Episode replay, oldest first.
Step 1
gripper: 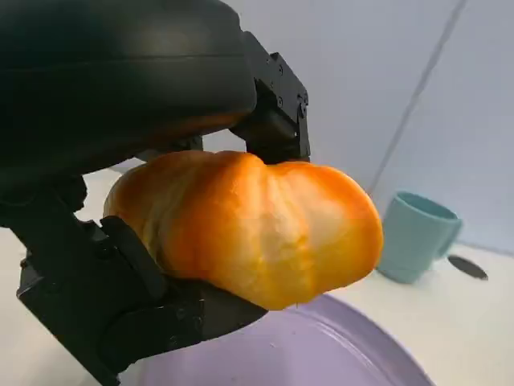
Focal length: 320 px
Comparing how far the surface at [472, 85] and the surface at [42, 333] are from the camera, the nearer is the surface at [42, 333].
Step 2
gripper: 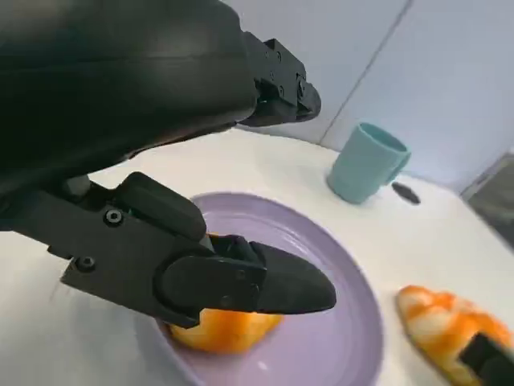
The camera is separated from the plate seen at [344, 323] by 28.0 cm.
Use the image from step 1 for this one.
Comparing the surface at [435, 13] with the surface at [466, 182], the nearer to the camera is the surface at [435, 13].
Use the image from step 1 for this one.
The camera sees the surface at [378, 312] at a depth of 35.3 cm.
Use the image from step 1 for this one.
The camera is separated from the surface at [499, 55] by 43.9 cm.
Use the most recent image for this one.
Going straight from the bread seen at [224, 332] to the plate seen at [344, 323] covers 12.8 cm.
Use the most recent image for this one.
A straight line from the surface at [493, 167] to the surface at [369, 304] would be 68.3 cm long.
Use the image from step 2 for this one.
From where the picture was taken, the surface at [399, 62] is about 50.8 cm away.
